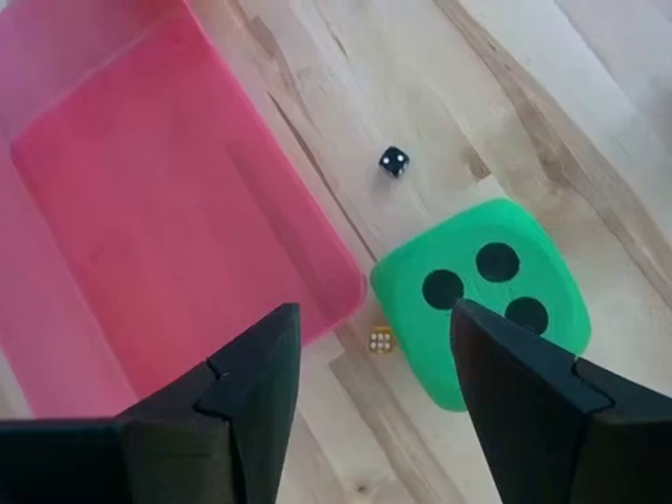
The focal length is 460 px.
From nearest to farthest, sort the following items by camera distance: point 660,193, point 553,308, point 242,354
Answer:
point 242,354 < point 553,308 < point 660,193

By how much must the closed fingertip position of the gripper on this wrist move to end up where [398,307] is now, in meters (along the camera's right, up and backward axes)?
(0.015, -0.006, -0.089)

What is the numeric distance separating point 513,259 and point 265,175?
16.9 centimetres

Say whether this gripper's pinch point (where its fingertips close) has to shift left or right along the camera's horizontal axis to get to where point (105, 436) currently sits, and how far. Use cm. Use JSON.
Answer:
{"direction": "left", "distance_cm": 2.9}

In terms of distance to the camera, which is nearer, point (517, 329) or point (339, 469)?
point (517, 329)

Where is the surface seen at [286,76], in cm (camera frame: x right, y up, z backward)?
(-3.2, 11.5, -29.9)

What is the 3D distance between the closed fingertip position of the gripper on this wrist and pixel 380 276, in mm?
101

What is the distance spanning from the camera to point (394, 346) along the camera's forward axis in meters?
0.27

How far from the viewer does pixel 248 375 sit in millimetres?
70

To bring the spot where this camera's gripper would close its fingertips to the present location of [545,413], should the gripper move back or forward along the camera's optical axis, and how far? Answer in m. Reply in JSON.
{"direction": "back", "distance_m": 0.043}

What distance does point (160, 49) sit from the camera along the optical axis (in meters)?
0.32

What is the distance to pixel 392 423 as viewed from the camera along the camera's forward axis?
0.27m

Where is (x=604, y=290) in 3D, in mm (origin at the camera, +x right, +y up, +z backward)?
(152, -22, -255)

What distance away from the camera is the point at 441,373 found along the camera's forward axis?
19.1 centimetres

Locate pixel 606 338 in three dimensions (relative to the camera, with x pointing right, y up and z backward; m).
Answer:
(0.152, -0.048, -0.253)

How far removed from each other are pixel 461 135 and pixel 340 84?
0.08 m

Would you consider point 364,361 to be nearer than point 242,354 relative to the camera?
No

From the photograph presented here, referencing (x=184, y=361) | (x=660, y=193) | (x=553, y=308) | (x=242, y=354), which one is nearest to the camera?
(x=242, y=354)

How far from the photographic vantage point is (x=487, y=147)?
0.894 ft

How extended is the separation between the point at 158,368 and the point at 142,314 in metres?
0.04

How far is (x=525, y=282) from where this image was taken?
18.8 centimetres

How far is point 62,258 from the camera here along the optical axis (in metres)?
0.32

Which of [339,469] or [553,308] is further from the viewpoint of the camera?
[339,469]

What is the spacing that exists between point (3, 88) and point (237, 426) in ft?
1.11

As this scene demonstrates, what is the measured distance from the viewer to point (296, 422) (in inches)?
11.03

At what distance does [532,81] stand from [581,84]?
28mm

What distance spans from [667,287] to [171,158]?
31.2cm
